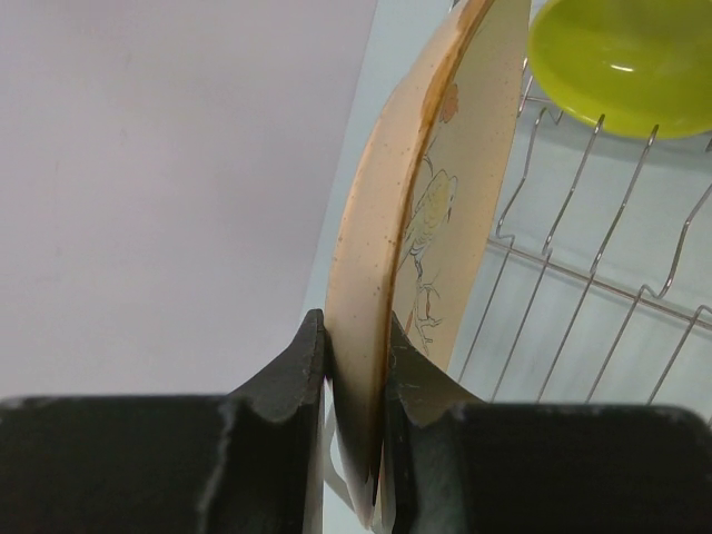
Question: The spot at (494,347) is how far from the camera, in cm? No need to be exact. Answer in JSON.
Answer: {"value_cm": 35}

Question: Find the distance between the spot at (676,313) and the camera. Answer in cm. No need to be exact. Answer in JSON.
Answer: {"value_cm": 27}

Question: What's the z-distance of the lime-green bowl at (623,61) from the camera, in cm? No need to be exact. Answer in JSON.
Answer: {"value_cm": 26}

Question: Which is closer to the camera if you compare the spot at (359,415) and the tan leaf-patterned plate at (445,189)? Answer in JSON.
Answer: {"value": "spot at (359,415)"}

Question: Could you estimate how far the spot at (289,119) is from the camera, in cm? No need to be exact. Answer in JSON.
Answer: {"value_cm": 42}

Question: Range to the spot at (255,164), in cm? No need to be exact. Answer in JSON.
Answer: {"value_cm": 41}

